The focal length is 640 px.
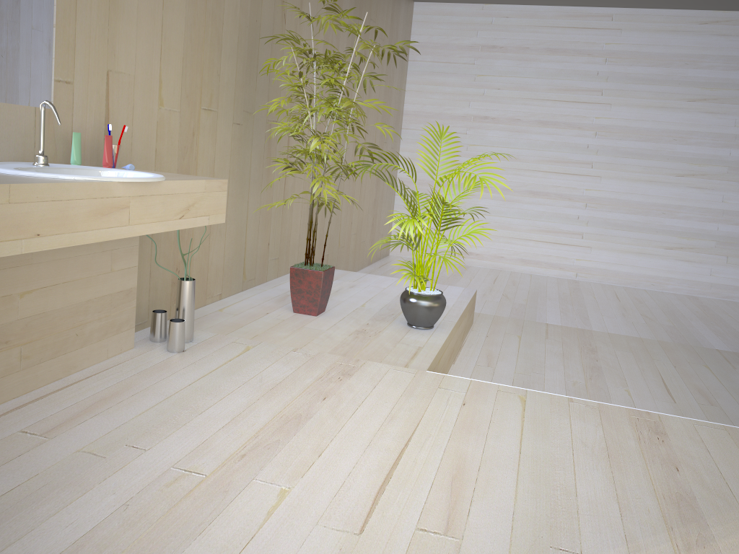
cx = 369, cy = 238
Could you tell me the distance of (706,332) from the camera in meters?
5.29

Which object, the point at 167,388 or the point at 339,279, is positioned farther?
the point at 339,279

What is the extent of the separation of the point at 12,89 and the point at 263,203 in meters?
2.11

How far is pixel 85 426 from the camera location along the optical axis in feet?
6.57

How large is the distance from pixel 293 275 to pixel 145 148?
109 centimetres

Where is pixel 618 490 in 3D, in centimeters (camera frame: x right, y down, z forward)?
(74, 76, 191)

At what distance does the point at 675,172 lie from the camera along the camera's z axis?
6.92m

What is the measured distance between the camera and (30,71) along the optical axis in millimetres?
2224

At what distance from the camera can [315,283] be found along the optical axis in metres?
3.55

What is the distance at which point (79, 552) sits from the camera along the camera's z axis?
1.40 meters

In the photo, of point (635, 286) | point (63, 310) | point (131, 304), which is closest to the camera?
point (63, 310)

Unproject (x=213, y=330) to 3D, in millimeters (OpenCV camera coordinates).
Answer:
(-768, 451, 3156)

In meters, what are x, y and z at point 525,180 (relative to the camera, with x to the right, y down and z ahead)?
(1.79, -0.67, 7.36)

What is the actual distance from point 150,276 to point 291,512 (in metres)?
1.74

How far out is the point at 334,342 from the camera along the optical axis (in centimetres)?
314

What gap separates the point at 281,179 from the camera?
442 cm

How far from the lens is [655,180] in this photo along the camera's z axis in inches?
275

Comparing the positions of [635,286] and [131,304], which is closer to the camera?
[131,304]

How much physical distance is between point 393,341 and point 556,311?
8.95 ft

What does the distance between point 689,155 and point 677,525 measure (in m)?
5.99

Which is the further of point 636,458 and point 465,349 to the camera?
point 465,349

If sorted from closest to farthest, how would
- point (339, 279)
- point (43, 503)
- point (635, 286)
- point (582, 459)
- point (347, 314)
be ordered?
point (43, 503)
point (582, 459)
point (347, 314)
point (339, 279)
point (635, 286)

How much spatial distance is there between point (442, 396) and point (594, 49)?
5.67 m
